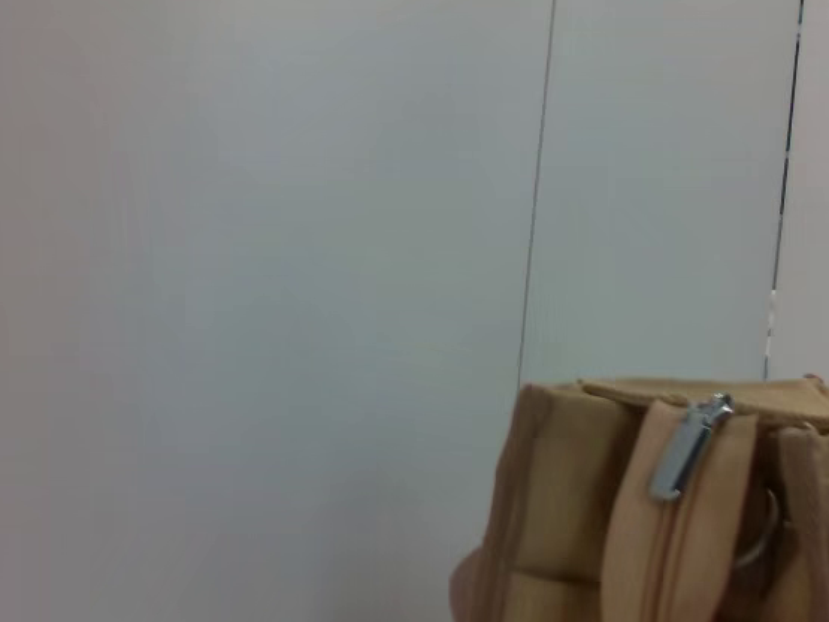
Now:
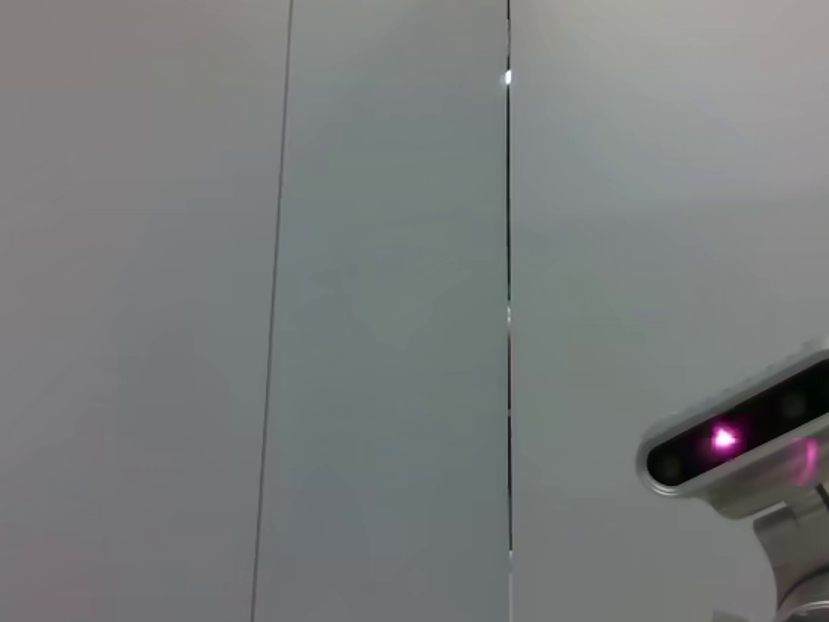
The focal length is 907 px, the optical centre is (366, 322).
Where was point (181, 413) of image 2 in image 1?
[470, 83]
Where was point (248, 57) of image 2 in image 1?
out of view
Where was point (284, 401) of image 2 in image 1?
[560, 80]
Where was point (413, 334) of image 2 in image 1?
[691, 22]
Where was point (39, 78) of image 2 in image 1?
out of view
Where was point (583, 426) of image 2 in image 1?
out of view
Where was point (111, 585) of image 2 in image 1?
[416, 218]
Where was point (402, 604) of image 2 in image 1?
[660, 277]
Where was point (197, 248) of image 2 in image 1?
out of view
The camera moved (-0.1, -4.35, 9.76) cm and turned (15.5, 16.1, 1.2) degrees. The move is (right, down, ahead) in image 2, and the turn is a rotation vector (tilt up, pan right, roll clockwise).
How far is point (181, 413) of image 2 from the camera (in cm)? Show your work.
Match in image 1: (470, 83)
Lens distortion: small
Corrected for the turn = (470, 83) rotated by (-15.5, -16.1, -1.2) degrees = (210, 335)
Parallax in y = 335 - 413 = -78 px
Pixels from centre = 335 - 322 = 13 px
Depth = (focal length × move down - pixels from centre × move ahead) / parallax = (907 × (-4.35) - 13 × 9.76) / (-78) = (-3945.45 - 126.88) / (-78) = -4072.33 / (-78) = 52.2 cm
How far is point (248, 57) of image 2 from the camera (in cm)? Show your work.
Match in image 1: out of view, so can't triangulate
Estimated depth ≈ 63.0 cm
